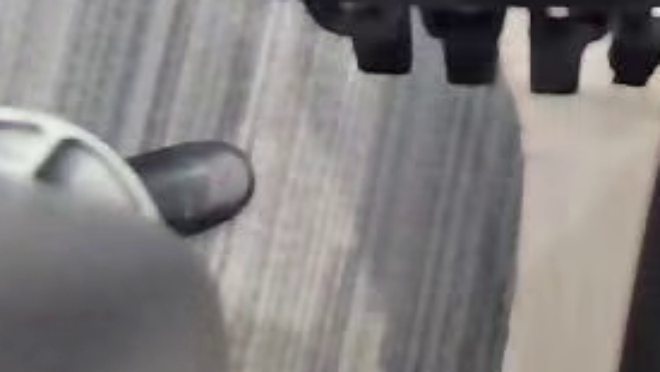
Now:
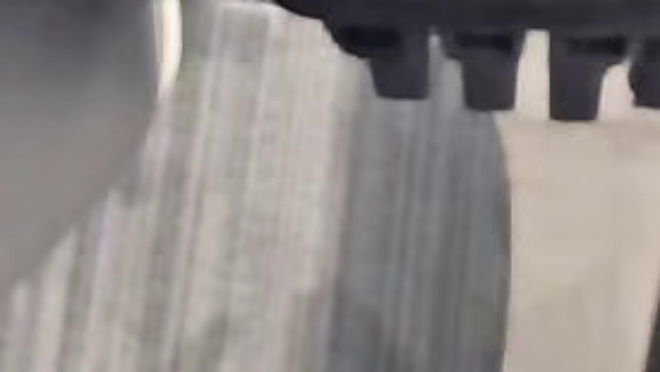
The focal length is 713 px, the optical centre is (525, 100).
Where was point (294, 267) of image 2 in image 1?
[318, 215]
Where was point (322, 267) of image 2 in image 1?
[346, 219]
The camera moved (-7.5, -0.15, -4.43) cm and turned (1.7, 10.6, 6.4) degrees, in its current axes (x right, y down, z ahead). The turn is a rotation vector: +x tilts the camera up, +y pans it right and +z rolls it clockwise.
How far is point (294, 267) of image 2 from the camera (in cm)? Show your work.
In image 1: (318, 215)
Lens distortion: small
Corrected for the turn = (318, 215) rotated by (-1.7, -10.6, -6.4) degrees = (181, 278)
Parallax in x = 181 - 294 = -113 px
Pixels from centre = 181 - 525 = -344 px
Depth = (focal length * move right - pixels from centre * move ahead) / parallax = (713 * (-7.5) - (-344) * (-4.43)) / (-113) = (-5347.5 - 1523.92) / (-113) = -6871.42 / (-113) = 60.8 cm
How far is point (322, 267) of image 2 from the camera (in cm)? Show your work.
In image 1: (346, 219)
Lens distortion: small
Corrected for the turn = (346, 219) rotated by (-1.7, -10.6, -6.4) degrees = (213, 278)
Parallax in x = 213 - 322 = -109 px
Pixels from centre = 213 - 525 = -312 px
Depth = (focal length * move right - pixels from centre * move ahead) / parallax = (713 * (-7.5) - (-312) * (-4.43)) / (-109) = (-5347.5 - 1382.16) / (-109) = -6729.66 / (-109) = 61.7 cm
